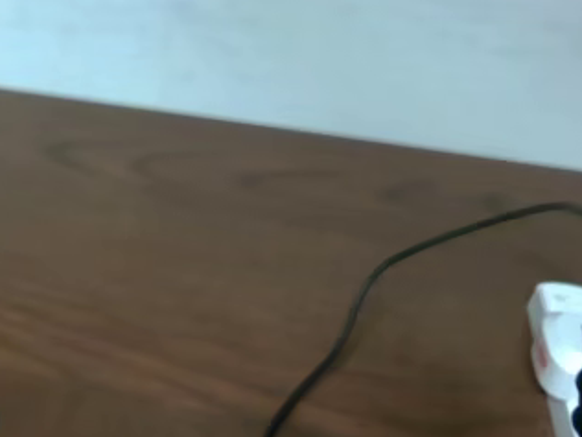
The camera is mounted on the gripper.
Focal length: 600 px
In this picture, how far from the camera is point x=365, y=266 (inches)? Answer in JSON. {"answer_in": 19.0}
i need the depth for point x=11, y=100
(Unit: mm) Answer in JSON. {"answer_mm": 653}
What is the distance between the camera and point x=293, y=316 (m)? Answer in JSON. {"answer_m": 0.435}
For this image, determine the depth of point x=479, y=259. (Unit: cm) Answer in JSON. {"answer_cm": 49.9}
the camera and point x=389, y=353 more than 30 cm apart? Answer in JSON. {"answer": true}
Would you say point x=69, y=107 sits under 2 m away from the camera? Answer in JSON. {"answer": true}
